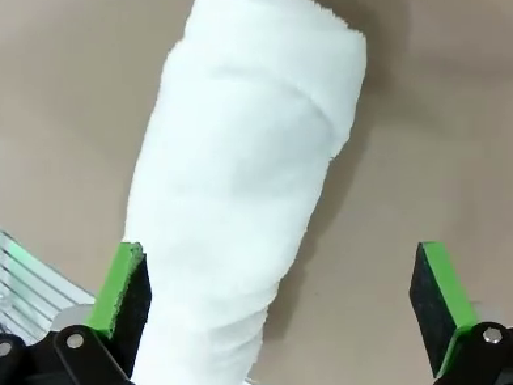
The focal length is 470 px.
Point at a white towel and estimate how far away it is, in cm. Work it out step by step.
Pixel: (233, 220)
Endpoints: (138, 158), (306, 228)
Size in the image = sqrt((306 - 138)^2 + (228 - 158)^2) = 182 px
Actual size ≈ 7.8 cm
Distance = focal length * actual size / size in the image = 470 * 7.8 / 182 = 20.1 cm
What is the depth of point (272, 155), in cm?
17.9
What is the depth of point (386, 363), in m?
0.249
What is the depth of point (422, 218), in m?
0.230
